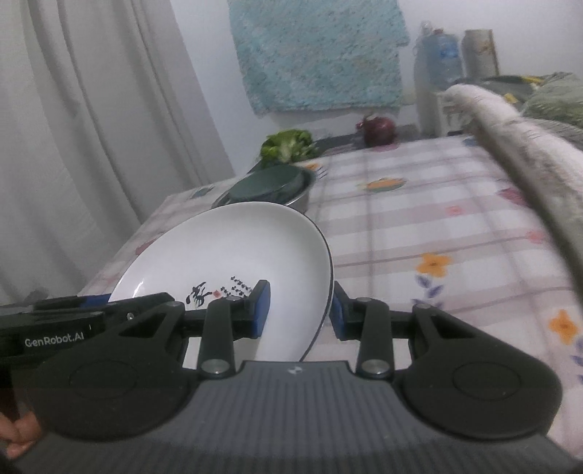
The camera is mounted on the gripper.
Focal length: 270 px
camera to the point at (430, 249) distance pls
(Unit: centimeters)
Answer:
25.7 cm.
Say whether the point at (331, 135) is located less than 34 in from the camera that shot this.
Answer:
Nope.
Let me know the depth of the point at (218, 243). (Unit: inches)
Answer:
8.2 in.
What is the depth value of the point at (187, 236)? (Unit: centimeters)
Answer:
21.5 cm.
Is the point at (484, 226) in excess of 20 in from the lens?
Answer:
Nope.
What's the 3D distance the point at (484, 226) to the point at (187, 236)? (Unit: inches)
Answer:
11.9 in.
